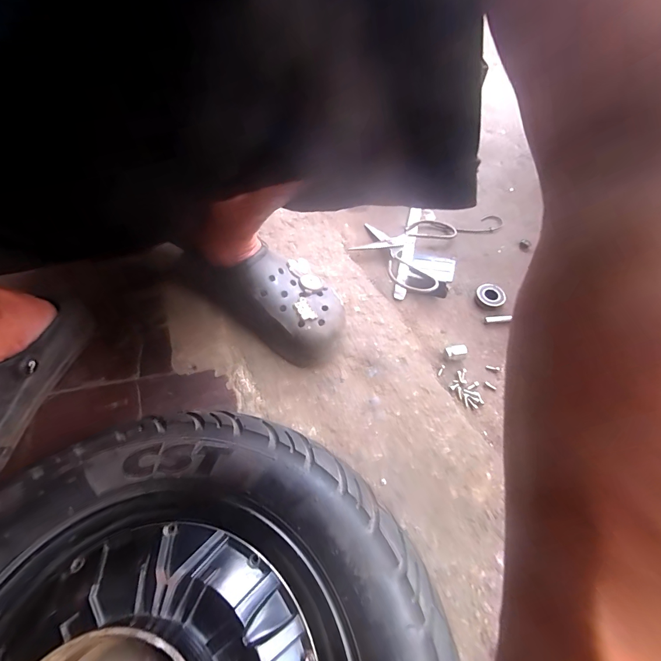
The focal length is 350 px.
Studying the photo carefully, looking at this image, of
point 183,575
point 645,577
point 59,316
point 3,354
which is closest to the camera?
point 645,577

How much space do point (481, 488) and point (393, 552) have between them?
0.543 ft

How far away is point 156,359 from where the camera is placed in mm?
414

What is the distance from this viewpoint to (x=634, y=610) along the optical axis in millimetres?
83

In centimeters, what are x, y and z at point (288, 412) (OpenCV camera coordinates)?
(-4.7, 9.1, 38.9)

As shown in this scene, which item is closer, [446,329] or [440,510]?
[440,510]

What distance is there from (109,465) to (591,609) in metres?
0.304

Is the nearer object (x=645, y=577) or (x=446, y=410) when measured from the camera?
(x=645, y=577)

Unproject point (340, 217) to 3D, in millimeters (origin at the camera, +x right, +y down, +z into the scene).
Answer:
(19, -205, 634)

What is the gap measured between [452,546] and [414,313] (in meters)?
0.295

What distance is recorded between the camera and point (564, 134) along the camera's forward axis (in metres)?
0.104

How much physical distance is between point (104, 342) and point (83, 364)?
0.033m

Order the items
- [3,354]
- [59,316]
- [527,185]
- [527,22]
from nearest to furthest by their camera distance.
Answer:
[527,22] → [3,354] → [59,316] → [527,185]

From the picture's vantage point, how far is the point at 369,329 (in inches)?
18.07

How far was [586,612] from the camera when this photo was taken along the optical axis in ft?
0.288

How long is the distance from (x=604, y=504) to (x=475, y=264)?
0.540 meters

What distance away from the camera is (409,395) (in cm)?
41.2

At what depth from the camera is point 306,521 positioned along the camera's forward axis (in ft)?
0.814

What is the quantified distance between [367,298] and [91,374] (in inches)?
13.99

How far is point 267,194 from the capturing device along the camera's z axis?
263 millimetres

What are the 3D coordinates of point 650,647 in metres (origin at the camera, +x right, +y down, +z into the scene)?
(0.075, 0.074, 0.082)

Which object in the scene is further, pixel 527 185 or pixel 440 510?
pixel 527 185

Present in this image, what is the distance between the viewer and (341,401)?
400 mm
